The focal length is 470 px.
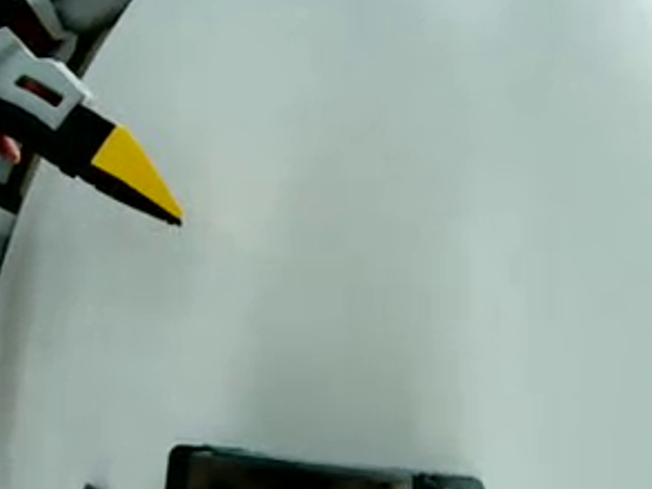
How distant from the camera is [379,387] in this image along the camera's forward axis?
0.193 meters

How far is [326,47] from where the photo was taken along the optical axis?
30.1 centimetres

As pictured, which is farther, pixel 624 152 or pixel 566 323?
pixel 624 152

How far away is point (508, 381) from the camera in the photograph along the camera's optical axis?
18.5 cm

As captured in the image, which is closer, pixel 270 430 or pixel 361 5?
pixel 270 430

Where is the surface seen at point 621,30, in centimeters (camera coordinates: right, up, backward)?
(21.3, 18.0, -28.5)

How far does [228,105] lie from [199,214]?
81 millimetres

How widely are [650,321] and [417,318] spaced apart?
0.115 m

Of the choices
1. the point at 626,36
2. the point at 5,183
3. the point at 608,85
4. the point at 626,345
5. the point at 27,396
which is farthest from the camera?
the point at 5,183

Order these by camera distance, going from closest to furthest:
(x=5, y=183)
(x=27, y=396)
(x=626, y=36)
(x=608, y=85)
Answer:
1. (x=27, y=396)
2. (x=608, y=85)
3. (x=626, y=36)
4. (x=5, y=183)

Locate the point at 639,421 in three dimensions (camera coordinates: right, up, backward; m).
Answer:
(0.140, -0.072, -0.166)

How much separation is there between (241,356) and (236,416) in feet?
0.091

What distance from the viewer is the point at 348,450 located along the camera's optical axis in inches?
7.21

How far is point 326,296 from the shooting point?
0.712ft

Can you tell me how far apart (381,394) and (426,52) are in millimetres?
216

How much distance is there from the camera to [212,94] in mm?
297

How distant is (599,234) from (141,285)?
0.237 m

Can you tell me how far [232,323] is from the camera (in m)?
0.219

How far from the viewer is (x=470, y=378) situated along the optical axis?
18.9 cm

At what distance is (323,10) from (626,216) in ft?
0.817

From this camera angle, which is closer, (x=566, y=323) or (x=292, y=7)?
(x=566, y=323)

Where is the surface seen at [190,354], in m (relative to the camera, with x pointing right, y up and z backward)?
(-0.065, -0.050, -0.215)

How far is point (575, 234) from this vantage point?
21.2 cm
